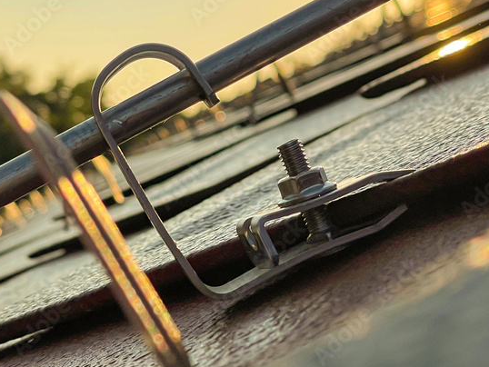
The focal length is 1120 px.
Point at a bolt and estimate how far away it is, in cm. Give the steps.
Position in the image: (294, 172)
Opposite edges: (288, 141), (325, 239)
Size in the image = sqrt((325 - 288)^2 + (239 - 141)^2) = 105 px
True size ≈ 3.0 cm
Distance = focal length * true size / size in the image = 1120 * 3.0 / 105 = 32.0 cm
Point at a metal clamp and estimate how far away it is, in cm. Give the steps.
Position in the image: (254, 223)
Opposite edges: (91, 93), (331, 251)
Size in the image = sqrt((331 - 91)^2 + (251 - 93)^2) = 287 px
True size ≈ 7.8 cm
Distance = focal length * true size / size in the image = 1120 * 7.8 / 287 = 30.4 cm
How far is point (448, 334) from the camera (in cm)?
27.2
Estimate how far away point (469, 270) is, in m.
0.283
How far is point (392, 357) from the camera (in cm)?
27.1
